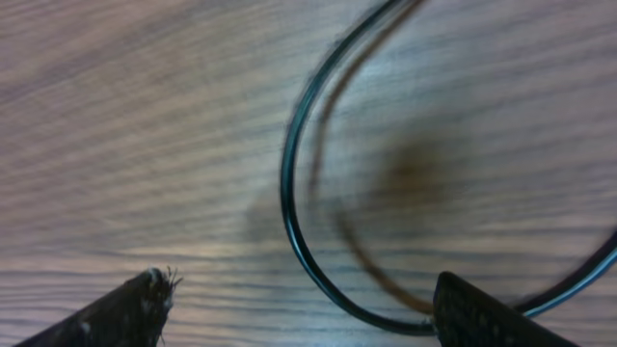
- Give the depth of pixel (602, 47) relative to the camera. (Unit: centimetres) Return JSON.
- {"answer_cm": 11.3}
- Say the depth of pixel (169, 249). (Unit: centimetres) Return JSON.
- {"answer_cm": 16.0}
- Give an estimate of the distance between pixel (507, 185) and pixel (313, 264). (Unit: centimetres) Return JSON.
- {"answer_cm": 8.8}
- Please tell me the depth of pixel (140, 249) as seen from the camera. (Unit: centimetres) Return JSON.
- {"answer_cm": 16.4}
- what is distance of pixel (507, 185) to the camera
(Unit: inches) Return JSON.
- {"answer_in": 4.9}
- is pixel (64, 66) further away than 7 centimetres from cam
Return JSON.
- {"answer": true}
